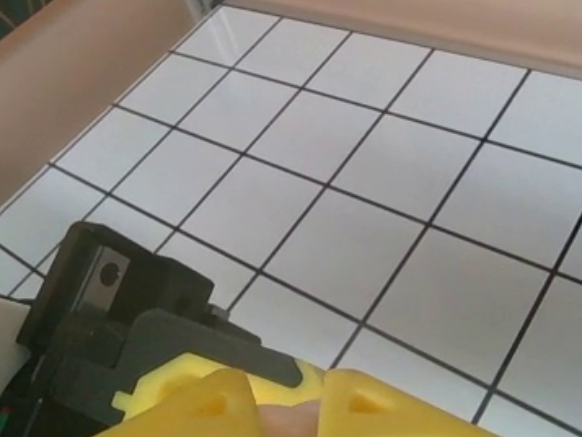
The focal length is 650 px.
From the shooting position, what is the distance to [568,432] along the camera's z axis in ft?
1.306

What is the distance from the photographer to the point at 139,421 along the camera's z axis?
0.254ft

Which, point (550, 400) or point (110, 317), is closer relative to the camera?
point (110, 317)

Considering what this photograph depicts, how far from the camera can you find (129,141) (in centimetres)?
68.3

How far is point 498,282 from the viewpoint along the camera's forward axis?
47.1cm

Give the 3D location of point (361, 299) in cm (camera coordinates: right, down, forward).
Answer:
(5.3, 6.0, 49.2)

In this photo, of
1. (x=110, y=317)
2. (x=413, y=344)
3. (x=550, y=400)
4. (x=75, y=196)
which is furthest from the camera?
(x=75, y=196)

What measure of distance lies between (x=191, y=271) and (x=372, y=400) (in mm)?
105

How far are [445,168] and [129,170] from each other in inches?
12.35

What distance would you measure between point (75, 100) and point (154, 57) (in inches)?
4.22

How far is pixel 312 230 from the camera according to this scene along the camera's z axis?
54.4 centimetres

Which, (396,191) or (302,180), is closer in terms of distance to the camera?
(396,191)

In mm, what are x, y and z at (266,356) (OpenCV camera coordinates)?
(-5, 28, 134)

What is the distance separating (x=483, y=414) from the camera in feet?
1.369

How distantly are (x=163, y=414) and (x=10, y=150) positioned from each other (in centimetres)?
71.4

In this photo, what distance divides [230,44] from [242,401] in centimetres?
70.6

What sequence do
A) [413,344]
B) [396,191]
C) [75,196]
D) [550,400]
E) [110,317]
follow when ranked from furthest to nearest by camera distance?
[75,196]
[396,191]
[413,344]
[550,400]
[110,317]

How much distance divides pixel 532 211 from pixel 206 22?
1.570 ft

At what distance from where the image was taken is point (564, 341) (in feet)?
1.418

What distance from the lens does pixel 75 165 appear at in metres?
0.679

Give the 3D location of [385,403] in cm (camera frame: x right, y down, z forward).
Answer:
(1.2, 2.3, 8.2)

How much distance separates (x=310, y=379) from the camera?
131 mm

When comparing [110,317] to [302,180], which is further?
[302,180]
